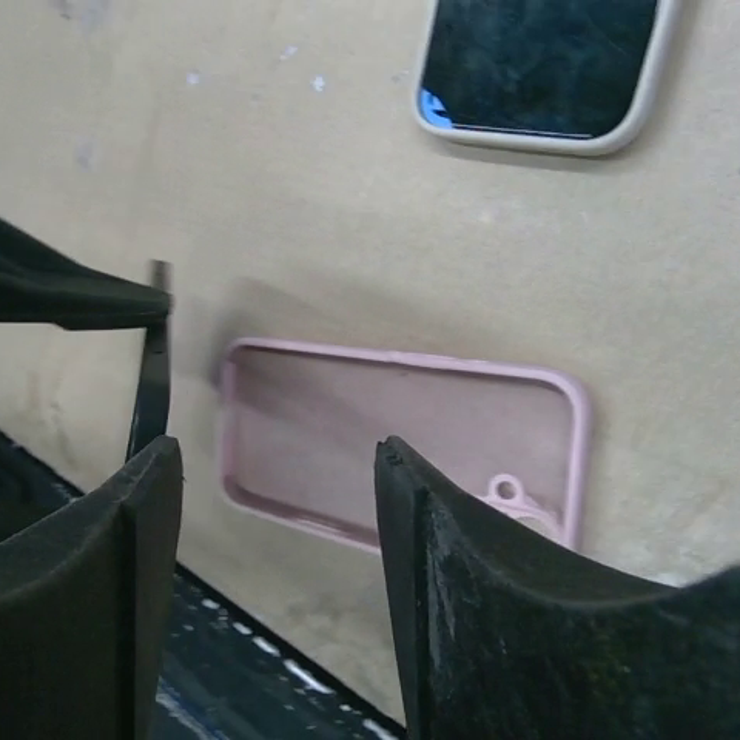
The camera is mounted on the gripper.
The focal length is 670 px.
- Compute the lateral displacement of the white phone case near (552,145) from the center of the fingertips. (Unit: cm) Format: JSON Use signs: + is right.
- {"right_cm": 8.3}
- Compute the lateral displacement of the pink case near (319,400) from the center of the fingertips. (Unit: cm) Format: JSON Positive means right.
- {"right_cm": 1.6}
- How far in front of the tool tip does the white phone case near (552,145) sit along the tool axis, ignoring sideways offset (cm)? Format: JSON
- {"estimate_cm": 10.1}
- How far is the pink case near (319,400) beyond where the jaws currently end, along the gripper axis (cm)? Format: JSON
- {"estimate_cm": 8.4}
